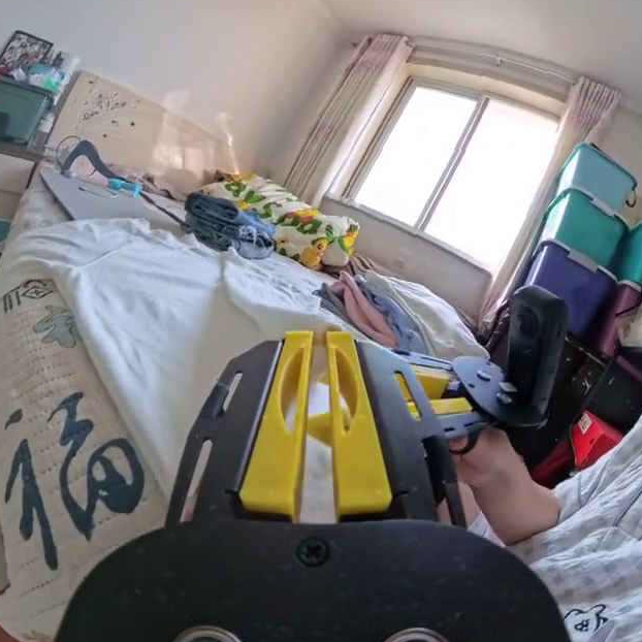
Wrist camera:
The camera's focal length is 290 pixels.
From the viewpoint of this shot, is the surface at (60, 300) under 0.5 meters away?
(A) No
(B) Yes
(B)

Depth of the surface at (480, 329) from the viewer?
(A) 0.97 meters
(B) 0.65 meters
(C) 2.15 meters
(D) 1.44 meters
(D)

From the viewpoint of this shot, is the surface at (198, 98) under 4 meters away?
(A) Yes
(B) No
(A)

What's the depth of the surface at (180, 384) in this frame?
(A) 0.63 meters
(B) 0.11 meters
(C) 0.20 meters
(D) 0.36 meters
(C)

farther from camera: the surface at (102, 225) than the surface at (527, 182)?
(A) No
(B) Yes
(A)

